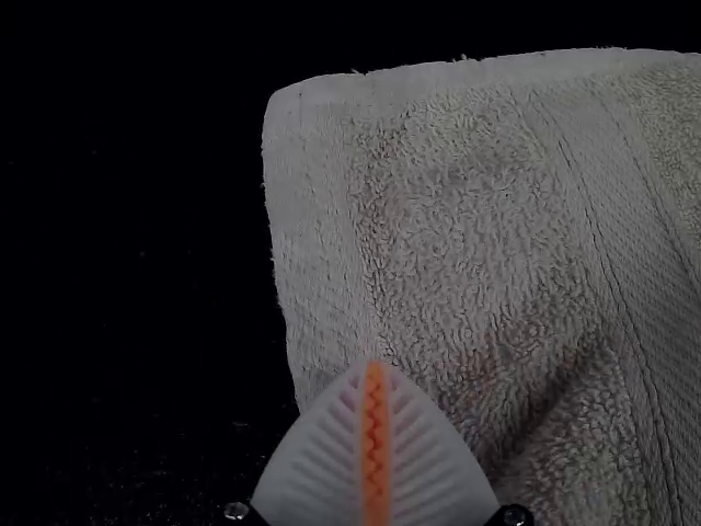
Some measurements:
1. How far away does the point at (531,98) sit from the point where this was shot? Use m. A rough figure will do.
0.15 m
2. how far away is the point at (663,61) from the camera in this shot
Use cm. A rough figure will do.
15 cm
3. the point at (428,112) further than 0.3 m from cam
no
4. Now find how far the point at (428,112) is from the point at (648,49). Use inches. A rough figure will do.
3 in
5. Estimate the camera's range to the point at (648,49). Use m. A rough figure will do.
0.15 m
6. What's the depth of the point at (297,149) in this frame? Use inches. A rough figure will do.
5 in
